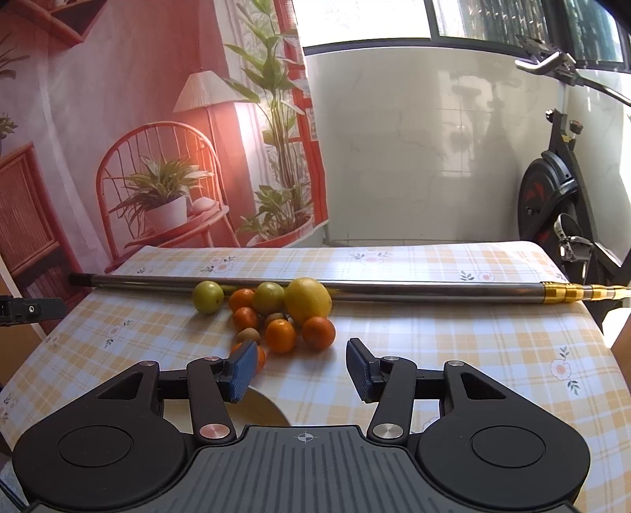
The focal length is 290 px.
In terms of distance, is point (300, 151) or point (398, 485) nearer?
point (398, 485)

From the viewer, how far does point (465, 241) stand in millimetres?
1375

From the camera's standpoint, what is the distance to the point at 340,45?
1070mm

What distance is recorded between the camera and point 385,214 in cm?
142.2

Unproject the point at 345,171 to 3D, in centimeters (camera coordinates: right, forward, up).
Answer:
(20.7, 134.9, 50.5)

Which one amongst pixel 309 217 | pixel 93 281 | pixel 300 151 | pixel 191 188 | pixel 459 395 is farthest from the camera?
pixel 309 217

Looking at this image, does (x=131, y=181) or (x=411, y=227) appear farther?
(x=411, y=227)

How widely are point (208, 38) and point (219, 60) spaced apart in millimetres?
94

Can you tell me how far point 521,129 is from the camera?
96.6 cm

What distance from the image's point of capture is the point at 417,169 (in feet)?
4.12

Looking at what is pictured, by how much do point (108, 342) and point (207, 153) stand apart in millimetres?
673

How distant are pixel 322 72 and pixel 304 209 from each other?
25.90 inches

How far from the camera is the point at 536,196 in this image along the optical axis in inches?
34.71

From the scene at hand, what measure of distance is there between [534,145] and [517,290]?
1.24 m

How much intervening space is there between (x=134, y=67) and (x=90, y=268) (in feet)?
1.94

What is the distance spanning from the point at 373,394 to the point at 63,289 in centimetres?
87.4

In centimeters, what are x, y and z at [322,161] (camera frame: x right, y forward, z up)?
(8.6, 121.6, 49.7)

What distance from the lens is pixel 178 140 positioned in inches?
29.99

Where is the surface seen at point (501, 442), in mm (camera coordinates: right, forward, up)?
(43, 46, -36)

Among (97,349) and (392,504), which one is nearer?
(392,504)

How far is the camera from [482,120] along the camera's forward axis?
3.359ft

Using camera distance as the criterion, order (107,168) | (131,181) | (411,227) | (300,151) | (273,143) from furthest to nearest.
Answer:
(411,227) → (300,151) → (273,143) → (131,181) → (107,168)

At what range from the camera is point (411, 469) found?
4.5 cm
